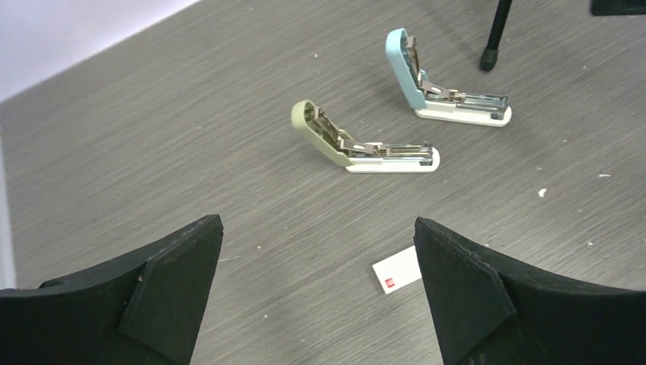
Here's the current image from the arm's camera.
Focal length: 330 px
Quick one: lateral offset from the jaws to the stapler near (438, 103), in m? Digits only. Count right as positive.
Answer: 0.132
Guess how far the stapler near (438, 103) is from the lens. I need it in m. Digits only.
Answer: 0.365
